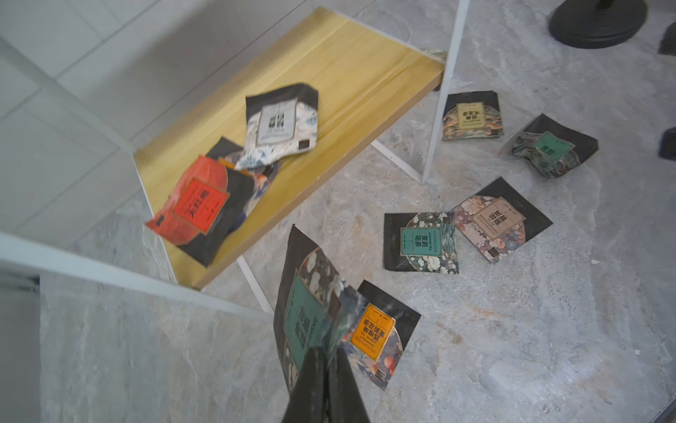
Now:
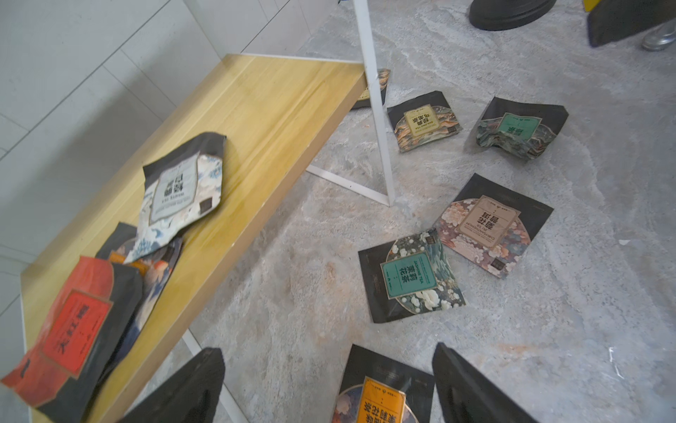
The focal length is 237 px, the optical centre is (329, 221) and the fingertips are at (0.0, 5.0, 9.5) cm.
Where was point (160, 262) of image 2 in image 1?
[261, 175]
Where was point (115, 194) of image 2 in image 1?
[213, 111]
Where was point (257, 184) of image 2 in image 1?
[340, 139]
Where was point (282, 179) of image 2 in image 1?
[360, 141]
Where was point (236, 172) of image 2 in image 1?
[323, 125]
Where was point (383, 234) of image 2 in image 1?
[409, 205]
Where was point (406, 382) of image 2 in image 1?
[398, 313]
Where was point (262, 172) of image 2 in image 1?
[344, 131]
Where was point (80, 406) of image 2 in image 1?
[209, 251]
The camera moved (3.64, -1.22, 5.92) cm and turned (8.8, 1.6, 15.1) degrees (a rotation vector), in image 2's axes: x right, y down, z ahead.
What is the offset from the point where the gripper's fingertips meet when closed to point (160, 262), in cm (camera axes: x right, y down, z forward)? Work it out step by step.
Same point in image 1: (261, 175)
Lens distortion: small
Without the rotation = (261, 175) rotated by (-8.8, -1.6, -15.1) degrees = (250, 231)
Parallax in x = 250 − 160 = 90 px
Pixels from centre = 250 − 329 = -79 px
Depth = (focal length × move right − pixels from centre × move ahead) / parallax = (237 × 3.64 − (-79) × 5.92) / 90 = (862.68 − (-467.68)) / 90 = 1330.36 / 90 = 14.8 cm
Right of the camera ≈ -10.5 cm
Down from the camera ≈ 2.4 cm
From the fingertips = (right, down, depth) − fingertips = (-10.5, 2.4, 14.8) − (0.0, 5.0, 9.5) = (-10.5, -2.6, 5.3) cm
Would the fingertips close on that exact spot? no
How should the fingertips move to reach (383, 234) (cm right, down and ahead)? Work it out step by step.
Same point in image 1: (409, 205)
Lens distortion: small
Without the rotation = (409, 205) rotated by (-8.8, -1.6, -15.1) degrees = (399, 222)
Parallax in x = 399 − 383 = 16 px
Pixels from centre = 399 − 329 = 70 px
Depth = (focal length × move right − pixels from centre × move ahead) / parallax = (237 × 3.64 − 70 × 5.92) / 16 = (862.68 − 414.4) / 16 = 448.28 / 16 = 28.0 cm
Right of the camera ≈ 6.5 cm
Down from the camera ≈ 1.4 cm
From the fingertips = (right, down, depth) − fingertips = (6.5, 1.4, 28.0) − (0.0, 5.0, 9.5) = (6.5, -3.6, 18.5) cm
Would the fingertips close on that exact spot? no
